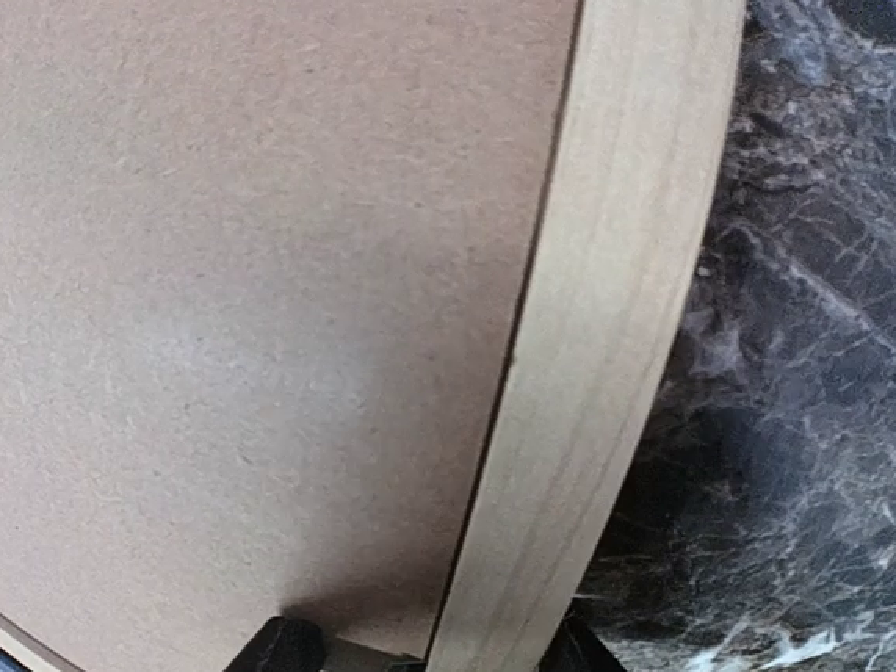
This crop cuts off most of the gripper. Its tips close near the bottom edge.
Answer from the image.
Query: Identify whether the marble at pixel 760,586 is left or right of the gripper in the image.
Result: Should be right.
